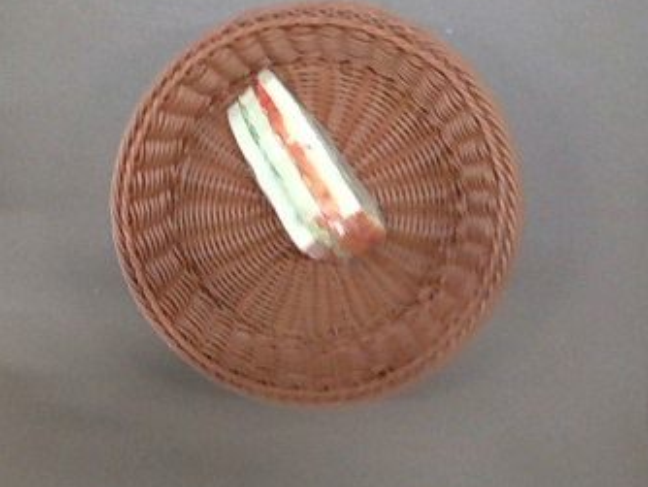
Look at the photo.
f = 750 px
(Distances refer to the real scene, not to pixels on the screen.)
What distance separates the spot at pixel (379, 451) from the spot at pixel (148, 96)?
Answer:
Approximately 13.6 in.
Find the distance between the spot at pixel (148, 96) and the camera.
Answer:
Approximately 20.7 in.
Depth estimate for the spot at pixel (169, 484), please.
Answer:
Approximately 25.2 in.
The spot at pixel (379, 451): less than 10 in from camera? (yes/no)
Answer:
No.
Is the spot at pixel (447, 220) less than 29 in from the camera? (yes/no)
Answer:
Yes.
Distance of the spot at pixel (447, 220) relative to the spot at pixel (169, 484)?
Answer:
Approximately 12.8 in.
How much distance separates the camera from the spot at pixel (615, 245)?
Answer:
Approximately 23.8 in.
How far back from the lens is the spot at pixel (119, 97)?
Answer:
Approximately 22.9 in.
